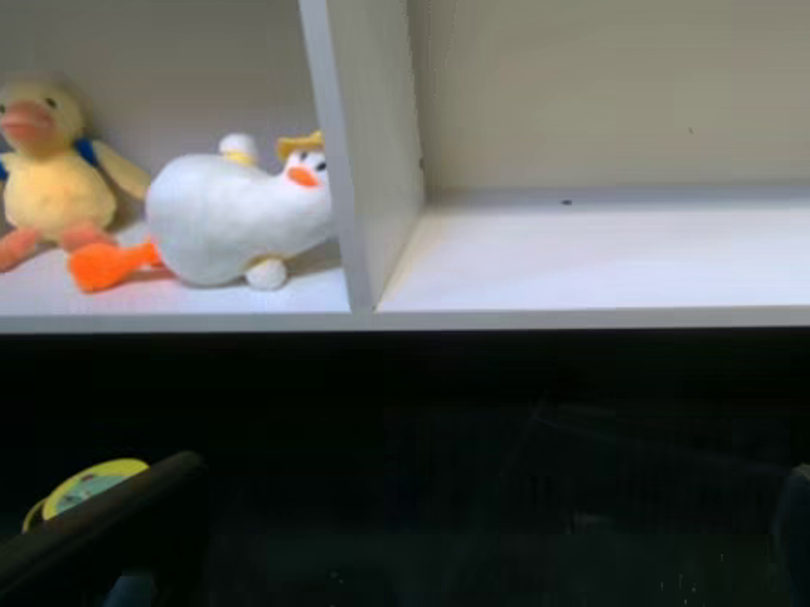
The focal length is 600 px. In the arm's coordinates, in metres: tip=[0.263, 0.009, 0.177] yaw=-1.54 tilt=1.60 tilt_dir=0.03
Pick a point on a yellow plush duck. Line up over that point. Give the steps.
Yellow plush duck: at (57, 191)
Going straight down, the gripper lands: below the picture
Gap right in the picture ≈ -0.306 m
Gap up in the picture ≈ 0.304 m
Picture right, in the arm's axes = (cos(yaw), sin(yaw)) = (cos(-1.54), sin(-1.54)) = (0.031, -1.000)
Picture up, in the arm's axes = (-sin(yaw), cos(yaw)) = (1.000, 0.031)
Move = gap right · picture right + gap up · picture up = -0.306 · (0.031, -1.000) + 0.304 · (1.000, 0.031) = (0.295, 0.315) m
Target = tip + move = (0.263, 0.009) + (0.295, 0.315) = (0.558, 0.324) m
Length of the move = √(0.295² + 0.315²) = 0.432 m
Lined up already (within 0.02 m)? 0.432 ≥ 0.02, so no
